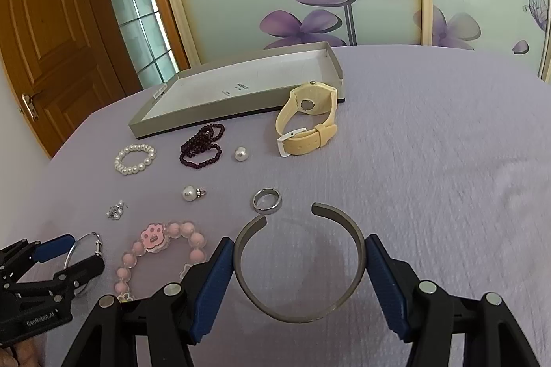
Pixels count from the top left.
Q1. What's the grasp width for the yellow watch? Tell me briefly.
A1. The yellow watch measures 2.1 inches across.

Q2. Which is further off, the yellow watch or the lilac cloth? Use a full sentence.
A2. Between the yellow watch and the lilac cloth, the greater distance from the camera belongs to the yellow watch.

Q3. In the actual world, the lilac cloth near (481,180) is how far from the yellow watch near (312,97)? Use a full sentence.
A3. The estimated distance from the yellow watch near (312,97) to the lilac cloth near (481,180) is 7.0 inches.

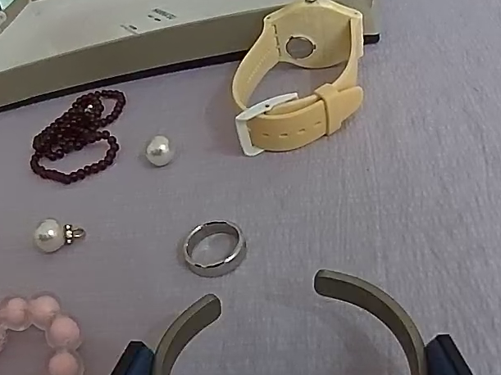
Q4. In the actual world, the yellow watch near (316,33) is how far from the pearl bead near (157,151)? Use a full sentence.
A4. The estimated distance from the pearl bead near (157,151) to the yellow watch near (316,33) is 3.7 inches.

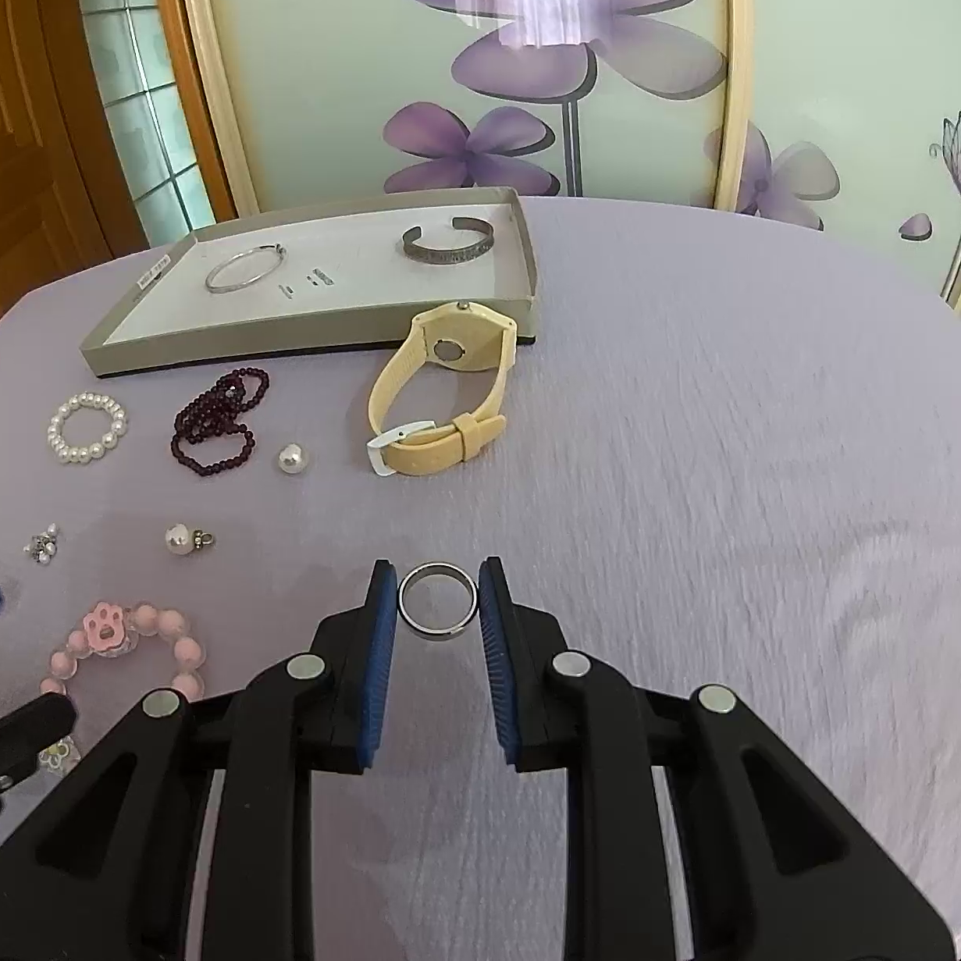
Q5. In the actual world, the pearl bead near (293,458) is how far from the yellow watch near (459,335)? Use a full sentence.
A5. The estimated distance from the yellow watch near (459,335) to the pearl bead near (293,458) is 3.6 inches.

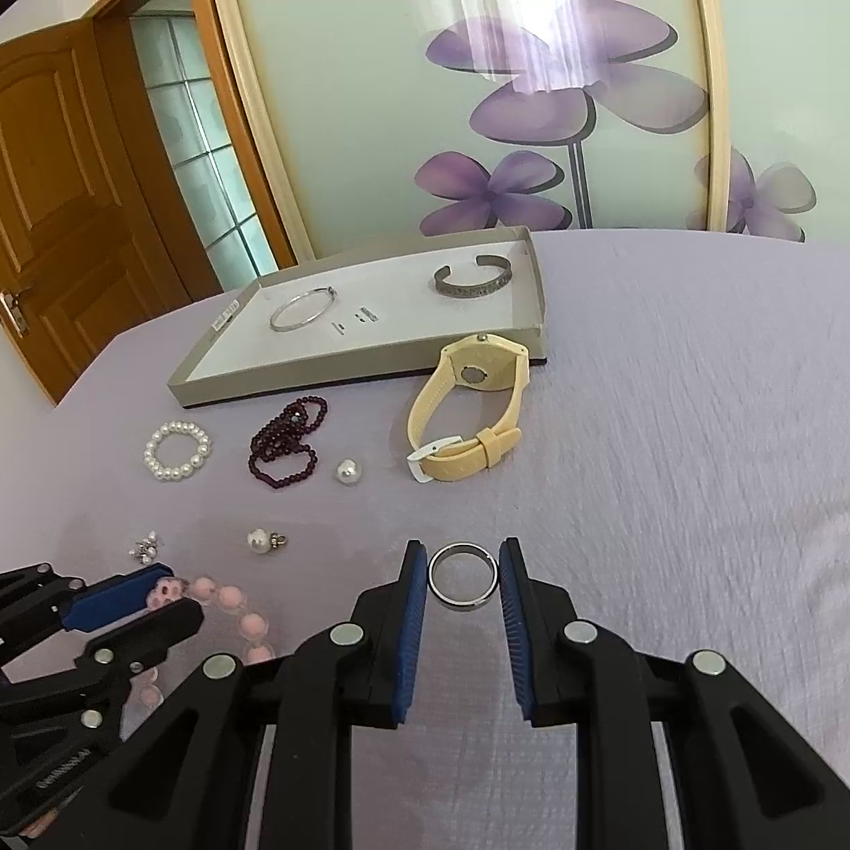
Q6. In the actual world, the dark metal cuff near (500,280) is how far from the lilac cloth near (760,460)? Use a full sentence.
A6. The estimated distance from the lilac cloth near (760,460) to the dark metal cuff near (500,280) is 9.4 inches.

